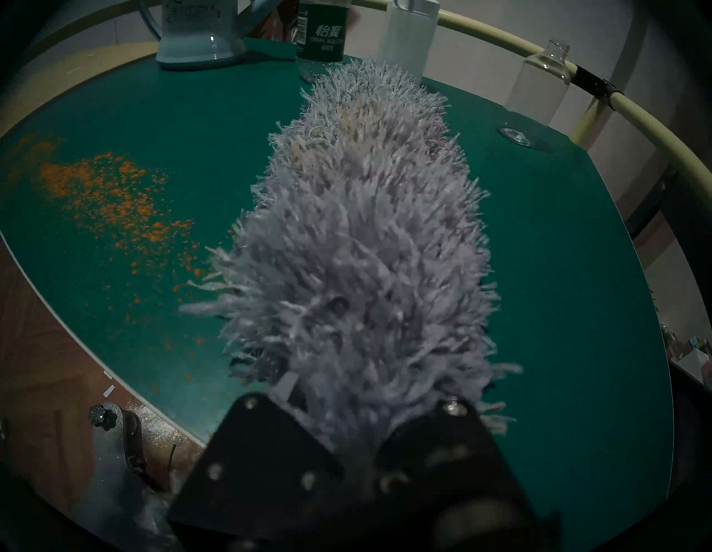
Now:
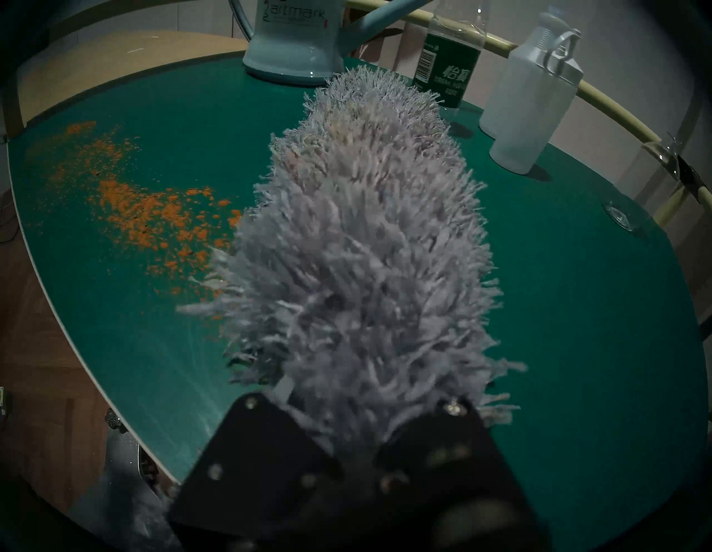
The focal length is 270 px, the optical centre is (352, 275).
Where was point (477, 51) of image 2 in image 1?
[345, 9]
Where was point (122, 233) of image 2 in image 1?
[54, 190]
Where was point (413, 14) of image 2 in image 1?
out of view
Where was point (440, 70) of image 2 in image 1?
[314, 31]
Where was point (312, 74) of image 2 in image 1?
[215, 56]
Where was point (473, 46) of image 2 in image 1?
[339, 6]
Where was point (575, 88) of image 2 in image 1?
[433, 19]
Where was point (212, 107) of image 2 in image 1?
[126, 98]
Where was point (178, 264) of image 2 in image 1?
[85, 199]
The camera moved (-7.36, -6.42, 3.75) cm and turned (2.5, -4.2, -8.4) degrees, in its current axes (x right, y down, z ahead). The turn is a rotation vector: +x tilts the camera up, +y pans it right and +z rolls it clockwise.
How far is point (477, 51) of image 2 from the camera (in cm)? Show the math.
Match in image 1: (345, 9)
Lens distortion: too large to triangulate
Depth by eye ≈ 24.0 cm
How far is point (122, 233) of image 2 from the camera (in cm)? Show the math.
Match in image 1: (54, 190)
Lens distortion: too large to triangulate
Depth by eye ≈ 13.0 cm
